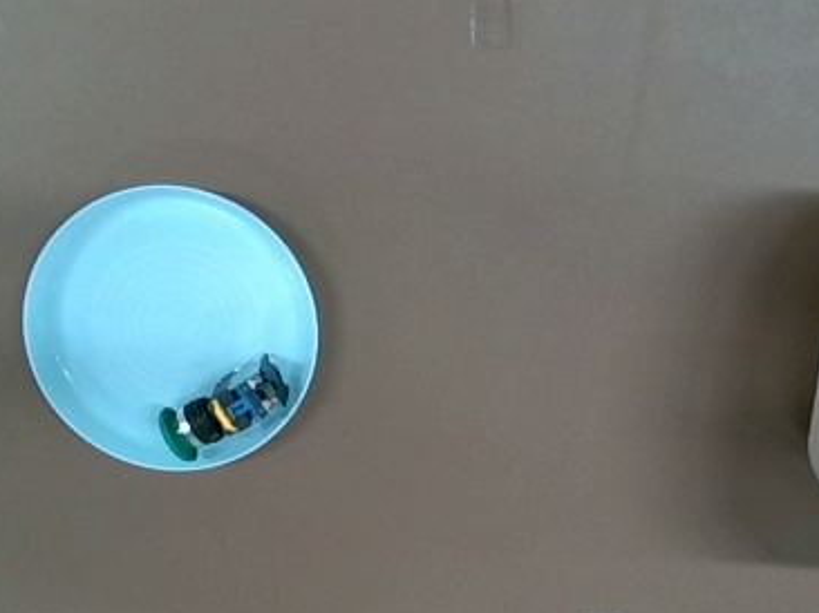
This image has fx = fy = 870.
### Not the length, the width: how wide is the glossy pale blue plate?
Roughly 185 mm.

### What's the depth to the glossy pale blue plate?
Roughly 560 mm.

